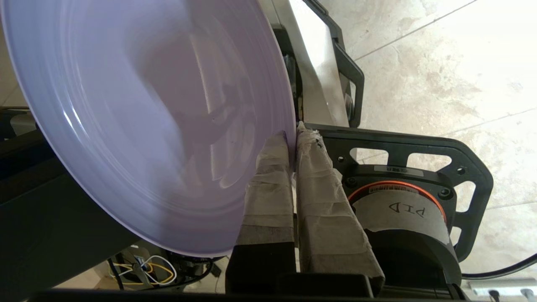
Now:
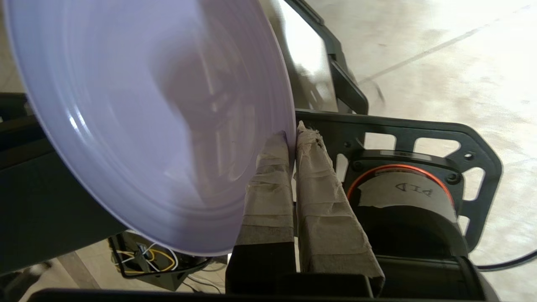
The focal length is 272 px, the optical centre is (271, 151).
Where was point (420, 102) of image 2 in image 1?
[399, 78]
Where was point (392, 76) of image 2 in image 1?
[375, 57]
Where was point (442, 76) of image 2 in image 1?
[415, 55]
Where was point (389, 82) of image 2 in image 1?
[373, 62]
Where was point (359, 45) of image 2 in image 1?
[348, 32]
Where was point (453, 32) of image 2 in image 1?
[423, 20]
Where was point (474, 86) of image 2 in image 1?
[441, 63]
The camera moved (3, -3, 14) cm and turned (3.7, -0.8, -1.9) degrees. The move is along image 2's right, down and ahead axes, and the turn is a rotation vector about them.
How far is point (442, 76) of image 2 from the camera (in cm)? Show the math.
In image 1: (415, 55)
Lens distortion: small
With the camera's turn undone = (415, 55) rotated by (-3.7, 0.8, 1.9) degrees = (420, 78)
Shift in x = 420 - 442 = -22 px
Pixels from centre = 420 - 271 = 149 px
Depth = (focal length · move right - pixels from centre · move ahead) / shift = (272 · 3 - 149 · 14) / (-22) = (816 - 2086) / (-22) = -1270 / (-22) = 57.7 cm
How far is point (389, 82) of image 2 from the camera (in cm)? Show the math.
In image 1: (373, 62)
Lens distortion: small
With the camera's turn undone = (373, 62) rotated by (-3.7, 0.8, 1.9) degrees = (378, 84)
Shift in x = 378 - 389 = -11 px
Pixels from centre = 378 - 271 = 107 px
Depth = (focal length · move right - pixels from centre · move ahead) / shift = (272 · 3 - 107 · 14) / (-11) = (816 - 1498) / (-11) = -682 / (-11) = 62.0 cm
